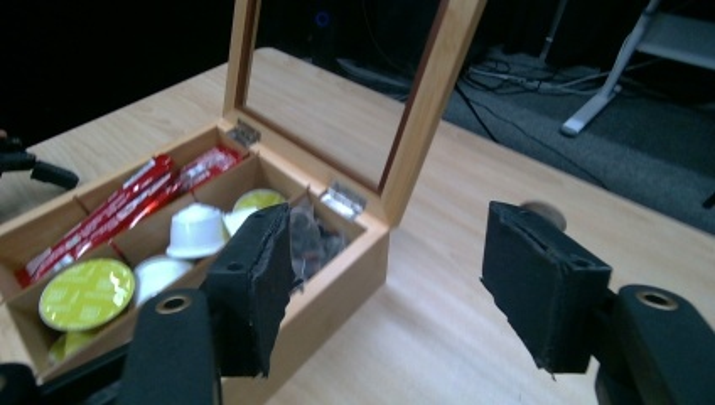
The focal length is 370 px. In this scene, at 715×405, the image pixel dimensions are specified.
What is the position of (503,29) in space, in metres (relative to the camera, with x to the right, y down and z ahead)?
(0.806, -0.950, 2.005)

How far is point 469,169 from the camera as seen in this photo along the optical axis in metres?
0.434

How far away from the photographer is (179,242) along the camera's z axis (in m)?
0.285

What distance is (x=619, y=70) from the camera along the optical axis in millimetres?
1589

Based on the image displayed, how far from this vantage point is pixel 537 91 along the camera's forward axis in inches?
69.83

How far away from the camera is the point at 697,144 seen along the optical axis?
1.485 m

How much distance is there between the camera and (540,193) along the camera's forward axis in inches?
16.01

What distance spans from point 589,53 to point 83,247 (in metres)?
2.203

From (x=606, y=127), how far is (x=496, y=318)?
5.378 feet

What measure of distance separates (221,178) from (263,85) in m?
0.120

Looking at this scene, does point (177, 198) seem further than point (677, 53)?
No

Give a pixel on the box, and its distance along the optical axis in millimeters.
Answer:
[338, 279], 252 millimeters

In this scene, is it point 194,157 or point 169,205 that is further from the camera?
point 194,157

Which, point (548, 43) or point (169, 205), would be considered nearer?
point (169, 205)

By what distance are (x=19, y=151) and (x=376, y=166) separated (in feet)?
1.265

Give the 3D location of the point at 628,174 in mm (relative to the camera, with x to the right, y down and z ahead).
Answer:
(1017, -104, 1364)

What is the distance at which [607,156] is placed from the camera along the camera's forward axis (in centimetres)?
144.1

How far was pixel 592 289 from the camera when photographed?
0.222 ft
